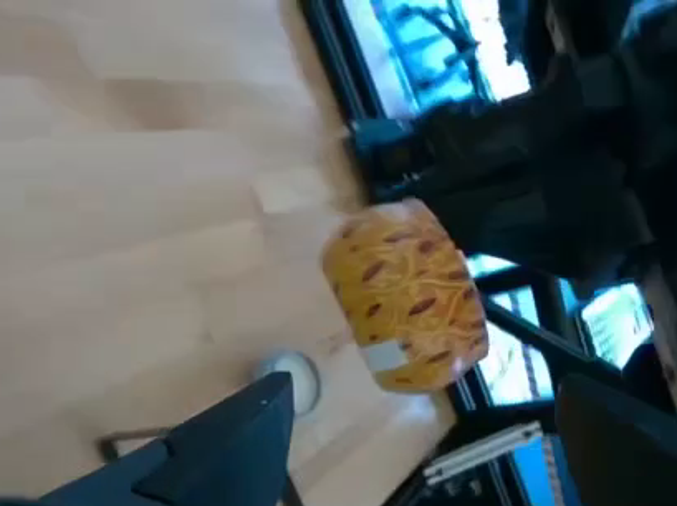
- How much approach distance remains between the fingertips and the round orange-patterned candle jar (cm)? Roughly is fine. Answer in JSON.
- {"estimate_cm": 4}
